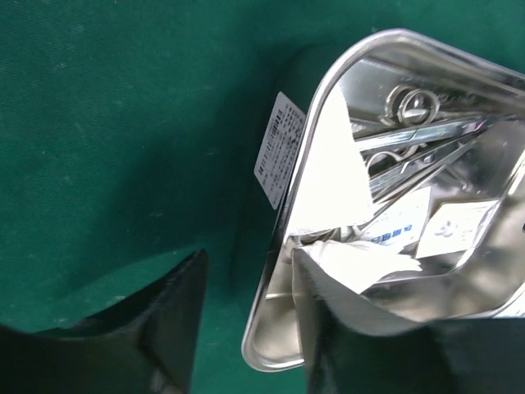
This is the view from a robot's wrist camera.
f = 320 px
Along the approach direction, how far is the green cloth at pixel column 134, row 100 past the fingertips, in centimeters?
2.7
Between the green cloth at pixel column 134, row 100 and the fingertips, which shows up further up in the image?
the green cloth at pixel column 134, row 100
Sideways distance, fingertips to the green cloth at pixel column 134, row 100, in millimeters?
left: 42
